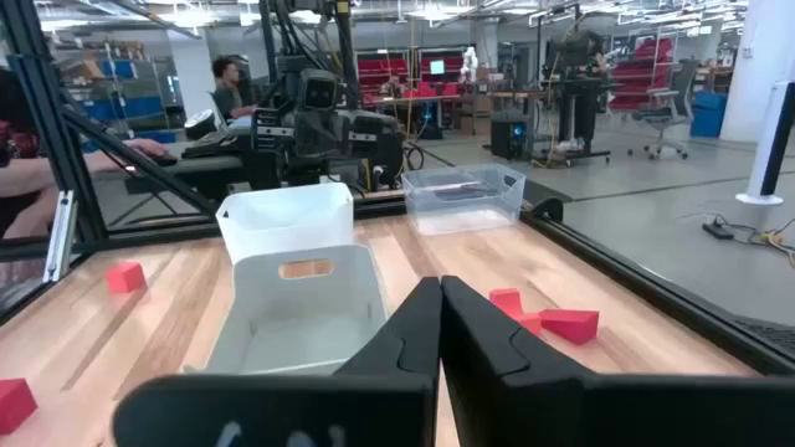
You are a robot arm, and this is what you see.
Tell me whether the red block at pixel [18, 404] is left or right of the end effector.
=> Left.
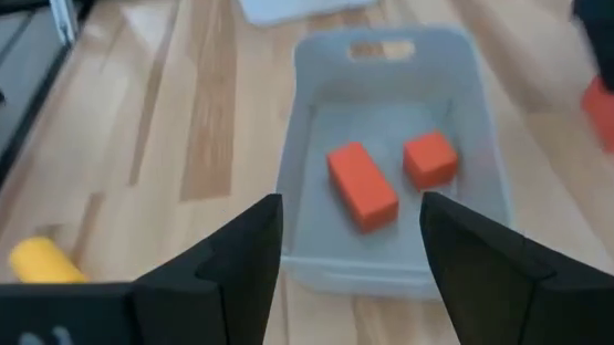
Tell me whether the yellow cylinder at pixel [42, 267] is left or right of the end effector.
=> Left.
